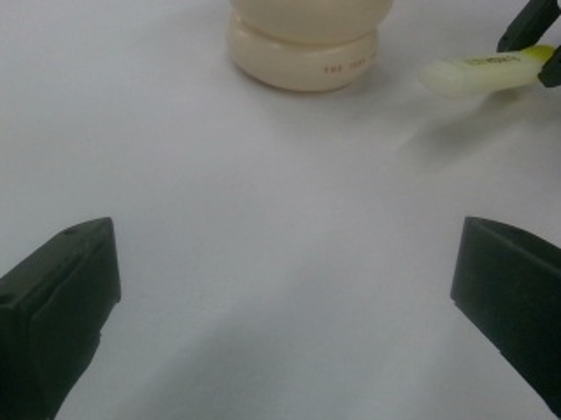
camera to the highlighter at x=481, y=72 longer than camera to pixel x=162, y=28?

no

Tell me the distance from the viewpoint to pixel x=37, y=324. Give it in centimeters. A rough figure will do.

6cm

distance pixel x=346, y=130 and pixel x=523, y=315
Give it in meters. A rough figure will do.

0.17m

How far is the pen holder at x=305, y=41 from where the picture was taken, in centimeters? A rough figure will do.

22cm

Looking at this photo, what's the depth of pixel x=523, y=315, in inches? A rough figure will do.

3in

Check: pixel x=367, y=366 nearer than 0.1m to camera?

no

